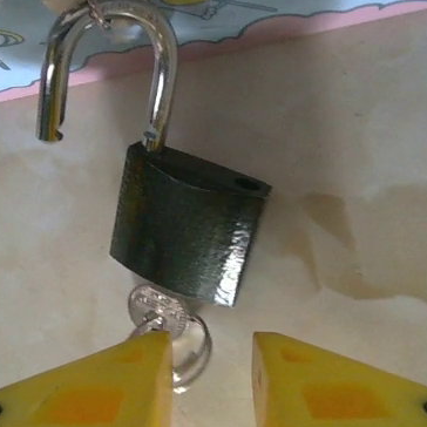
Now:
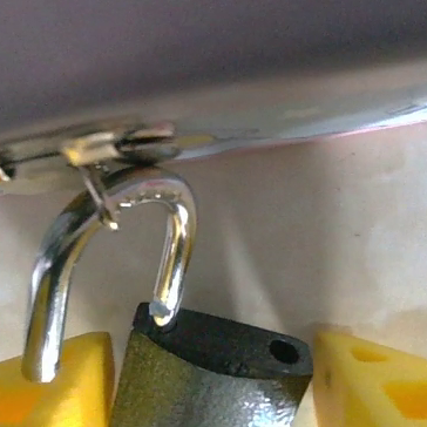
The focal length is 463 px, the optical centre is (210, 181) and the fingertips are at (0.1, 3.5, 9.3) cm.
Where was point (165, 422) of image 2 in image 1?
[148, 233]
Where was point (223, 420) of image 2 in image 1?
[190, 233]
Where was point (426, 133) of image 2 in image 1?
out of view
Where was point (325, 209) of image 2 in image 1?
[331, 91]
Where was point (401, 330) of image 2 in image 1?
[392, 205]
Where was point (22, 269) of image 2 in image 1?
[96, 139]
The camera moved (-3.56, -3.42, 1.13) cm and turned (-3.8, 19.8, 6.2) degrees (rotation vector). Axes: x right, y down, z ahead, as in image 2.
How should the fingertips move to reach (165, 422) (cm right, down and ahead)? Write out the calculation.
Match in image 1: (148, 233)
Lens distortion: small
With the camera's turn undone = (148, 233) rotated by (3.8, -19.8, -6.2) degrees = (-24, 222)
Parallax in y = 222 - 422 = -200 px
Pixels from centre = 222 - 181 = 41 px
Depth = (focal length · move down - pixels from centre · move ahead) / parallax = (463 · (-3.42) - 41 · 1.13) / (-200) = (-1583.46 - 46.33) / (-200) = -1629.79 / (-200) = 8.1 cm
Right of the camera = (x - centre x) · depth / focal length = (165 - 210) · 8.1 / 463 = -0.8 cm
Down from the camera = (y - centre y) · depth / focal length = (422 - 181) · 8.1 / 463 = 4.2 cm
From the fingertips = (right, down, depth) - fingertips = (-0.8, 4.2, 8.1) - (0.1, 3.5, 9.3) = (-0.9, 0.7, -1.2) cm
Is that point where the fingertips would close? yes
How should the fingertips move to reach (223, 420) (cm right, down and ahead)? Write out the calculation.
Match in image 1: (190, 233)
Lens distortion: small
With the camera's turn undone = (190, 233) rotated by (3.8, -19.8, -6.2) degrees = (26, 216)
Parallax in y = 216 - 420 = -204 px
Pixels from centre = 216 - 181 = 35 px
Depth = (focal length · move down - pixels from centre · move ahead) / parallax = (463 · (-3.42) - 35 · 1.13) / (-204) = (-1583.46 - 39.55) / (-204) = -1623.01 / (-204) = 8.0 cm
Right of the camera = (x - centre x) · depth / focal length = (223 - 210) · 8.0 / 463 = 0.2 cm
Down from the camera = (y - centre y) · depth / focal length = (420 - 181) · 8.0 / 463 = 4.1 cm
From the fingertips = (right, down, depth) - fingertips = (0.2, 4.1, 8.0) - (0.1, 3.5, 9.3) = (0.1, 0.6, -1.3) cm
Is that point where the fingertips would close? yes
